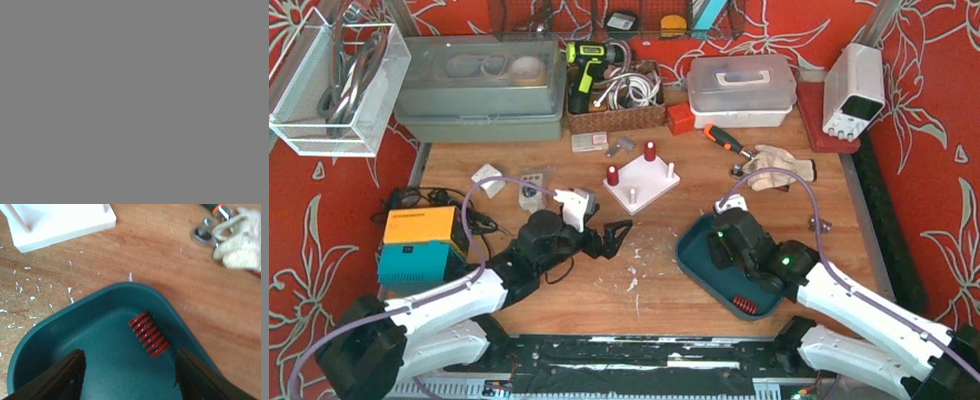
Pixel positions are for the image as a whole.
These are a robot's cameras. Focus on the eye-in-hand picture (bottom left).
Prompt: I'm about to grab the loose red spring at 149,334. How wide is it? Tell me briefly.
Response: The estimated width of the loose red spring at 149,334 is 2.8 cm.

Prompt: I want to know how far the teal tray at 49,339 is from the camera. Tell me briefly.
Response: The depth of the teal tray at 49,339 is 17.0 cm.

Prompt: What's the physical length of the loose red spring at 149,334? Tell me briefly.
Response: The object referred to as the loose red spring at 149,334 is roughly 5.1 cm long.

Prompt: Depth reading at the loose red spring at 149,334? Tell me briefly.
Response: Along the camera's viewing axis, the loose red spring at 149,334 is 19.0 cm out.

